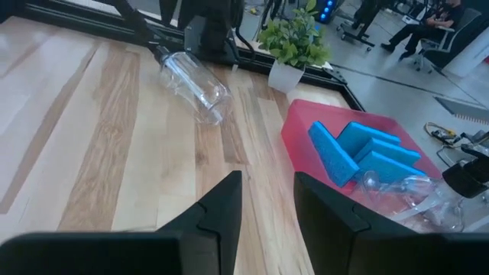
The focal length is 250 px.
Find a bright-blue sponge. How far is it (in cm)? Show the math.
Location: (405, 156)
Opposite edges: (360, 149), (417, 153)
Apparent size = √((417 − 360)² + (153 − 149)²) = 57 px
Physical size ≈ 10.5 cm
Distance from the camera = focal length × physical size / apparent size = 250 × 10.5 / 57 = 46.1 cm
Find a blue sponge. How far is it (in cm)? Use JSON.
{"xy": [355, 134], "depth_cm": 45.0}
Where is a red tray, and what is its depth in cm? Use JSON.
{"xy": [308, 111], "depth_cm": 44.3}
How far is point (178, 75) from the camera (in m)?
0.409
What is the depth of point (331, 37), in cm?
426.7
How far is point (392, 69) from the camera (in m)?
4.059
